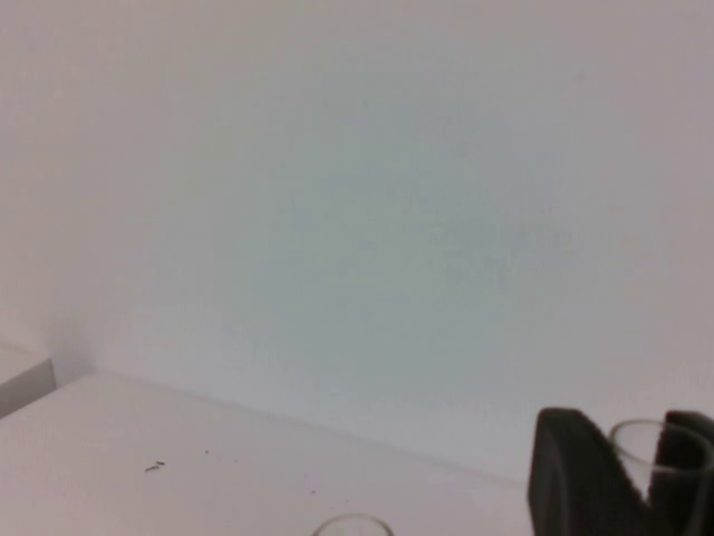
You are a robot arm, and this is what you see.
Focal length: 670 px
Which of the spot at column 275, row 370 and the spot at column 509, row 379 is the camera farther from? The spot at column 275, row 370 lies farther out.
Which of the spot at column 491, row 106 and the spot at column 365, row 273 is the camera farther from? The spot at column 365, row 273 lies farther out.
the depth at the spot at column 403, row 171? 15.3 in, roughly.
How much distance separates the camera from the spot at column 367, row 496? Roughly 15.8 in from the viewpoint.
